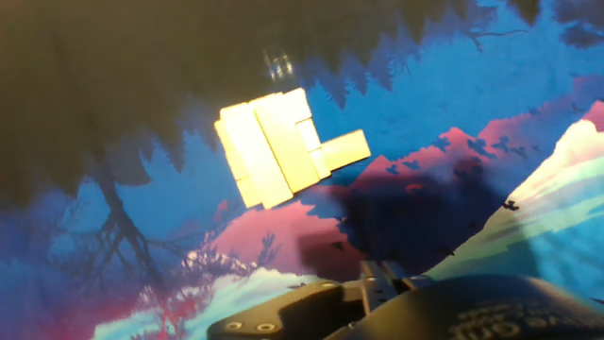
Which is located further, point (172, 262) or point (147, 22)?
point (172, 262)

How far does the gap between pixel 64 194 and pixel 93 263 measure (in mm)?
74

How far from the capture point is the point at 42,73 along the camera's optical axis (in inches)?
15.87

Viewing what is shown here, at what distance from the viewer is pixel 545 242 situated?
1.439 feet

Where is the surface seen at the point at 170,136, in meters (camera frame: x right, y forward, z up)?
(-0.133, 0.414, 0.034)

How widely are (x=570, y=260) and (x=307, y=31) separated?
1.163 ft

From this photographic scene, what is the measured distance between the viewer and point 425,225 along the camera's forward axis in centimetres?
43.1

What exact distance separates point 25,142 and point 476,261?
46.1 centimetres

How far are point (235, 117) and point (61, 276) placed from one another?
0.262 metres

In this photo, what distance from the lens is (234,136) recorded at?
0.332 m

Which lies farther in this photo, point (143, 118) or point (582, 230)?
point (582, 230)

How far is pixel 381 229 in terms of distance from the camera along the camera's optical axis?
430mm

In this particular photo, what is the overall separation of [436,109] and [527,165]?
10.8 cm

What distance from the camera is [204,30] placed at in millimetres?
402

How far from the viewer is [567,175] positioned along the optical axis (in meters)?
0.429

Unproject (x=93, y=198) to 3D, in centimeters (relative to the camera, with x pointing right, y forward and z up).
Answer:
(-21.1, 42.2, -2.7)

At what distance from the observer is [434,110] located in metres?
0.417

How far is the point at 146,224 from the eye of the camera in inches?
16.80

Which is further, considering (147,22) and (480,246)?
(480,246)

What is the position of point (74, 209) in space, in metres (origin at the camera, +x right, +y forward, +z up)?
(-0.231, 0.423, -0.037)

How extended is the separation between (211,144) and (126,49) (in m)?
0.117
